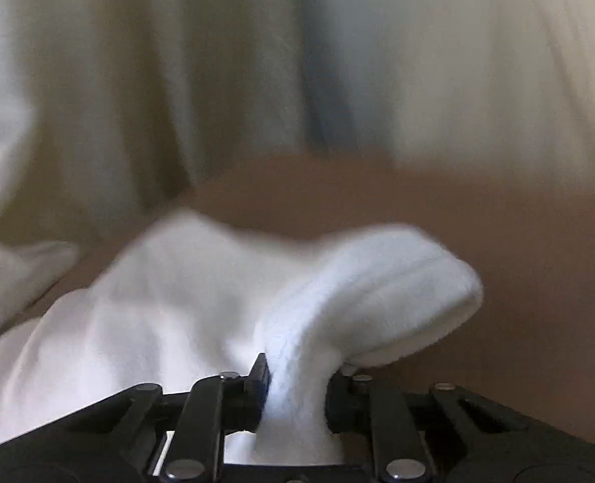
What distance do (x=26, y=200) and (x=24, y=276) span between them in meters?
0.106

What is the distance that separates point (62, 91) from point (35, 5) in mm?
157

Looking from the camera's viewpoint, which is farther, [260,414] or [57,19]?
[57,19]

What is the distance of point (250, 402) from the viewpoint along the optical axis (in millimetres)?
99

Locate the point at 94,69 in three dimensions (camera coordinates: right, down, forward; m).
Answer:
(-0.327, -0.291, 0.515)

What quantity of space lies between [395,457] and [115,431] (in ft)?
0.179

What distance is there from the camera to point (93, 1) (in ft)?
1.619

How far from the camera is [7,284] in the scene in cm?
35.0

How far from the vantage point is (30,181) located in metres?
0.410

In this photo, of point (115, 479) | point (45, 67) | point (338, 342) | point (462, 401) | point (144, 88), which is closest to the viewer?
point (115, 479)

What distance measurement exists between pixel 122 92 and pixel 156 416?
0.651 m

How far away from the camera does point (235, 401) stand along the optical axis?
96 mm

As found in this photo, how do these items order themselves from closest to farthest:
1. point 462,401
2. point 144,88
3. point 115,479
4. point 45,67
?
point 115,479
point 462,401
point 45,67
point 144,88

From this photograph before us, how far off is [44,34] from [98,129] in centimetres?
18.8

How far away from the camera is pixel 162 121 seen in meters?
0.674

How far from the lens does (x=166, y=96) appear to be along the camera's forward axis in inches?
26.31

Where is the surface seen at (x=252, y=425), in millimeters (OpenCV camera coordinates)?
(-13, 53, 101)

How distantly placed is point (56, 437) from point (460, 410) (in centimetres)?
8.7

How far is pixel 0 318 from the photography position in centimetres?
33.6

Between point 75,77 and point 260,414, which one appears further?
point 75,77

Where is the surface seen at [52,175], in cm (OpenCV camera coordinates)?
(-33.8, -10.0, 44.6)

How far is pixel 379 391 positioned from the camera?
8.9cm

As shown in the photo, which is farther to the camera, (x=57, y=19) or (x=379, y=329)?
(x=57, y=19)
